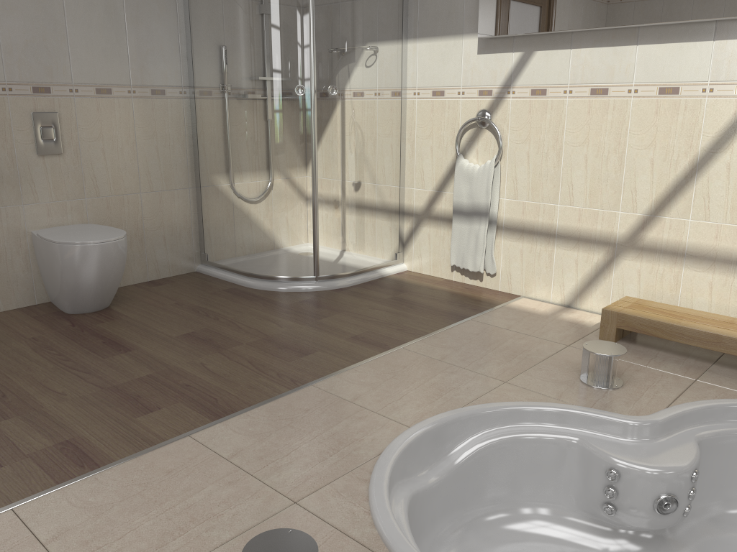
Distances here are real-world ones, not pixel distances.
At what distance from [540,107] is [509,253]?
0.76 meters

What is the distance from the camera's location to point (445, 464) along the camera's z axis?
2002 mm

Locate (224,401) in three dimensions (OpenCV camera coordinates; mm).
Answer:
(-489, 425, 2161)

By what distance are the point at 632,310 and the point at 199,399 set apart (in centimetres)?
179

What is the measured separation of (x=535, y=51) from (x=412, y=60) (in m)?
0.76

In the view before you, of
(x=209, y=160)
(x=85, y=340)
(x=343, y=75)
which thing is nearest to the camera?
(x=85, y=340)

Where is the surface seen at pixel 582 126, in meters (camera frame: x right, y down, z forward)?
(1.00, -0.70, 2.98)

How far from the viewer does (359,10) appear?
10.7ft

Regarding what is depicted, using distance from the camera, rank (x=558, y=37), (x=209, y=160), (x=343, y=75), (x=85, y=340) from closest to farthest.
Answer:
(x=85, y=340), (x=558, y=37), (x=343, y=75), (x=209, y=160)

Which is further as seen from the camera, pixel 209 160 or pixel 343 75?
pixel 209 160

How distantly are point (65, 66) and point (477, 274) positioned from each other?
235 centimetres

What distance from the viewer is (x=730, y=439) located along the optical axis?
208cm

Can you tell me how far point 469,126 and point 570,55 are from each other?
634mm

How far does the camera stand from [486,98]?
10.8 feet

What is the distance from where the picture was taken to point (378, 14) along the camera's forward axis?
3361 millimetres

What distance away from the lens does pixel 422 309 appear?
314 cm

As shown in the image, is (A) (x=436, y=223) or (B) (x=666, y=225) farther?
(A) (x=436, y=223)

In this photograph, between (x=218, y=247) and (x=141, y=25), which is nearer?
(x=141, y=25)

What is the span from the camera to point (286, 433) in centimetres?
195

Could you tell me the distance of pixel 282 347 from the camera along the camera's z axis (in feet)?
8.67

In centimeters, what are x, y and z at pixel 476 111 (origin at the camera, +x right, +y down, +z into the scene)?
(57, -87, 335)

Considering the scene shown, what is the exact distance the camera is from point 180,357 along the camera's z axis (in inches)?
99.8

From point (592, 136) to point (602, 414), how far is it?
57.1 inches
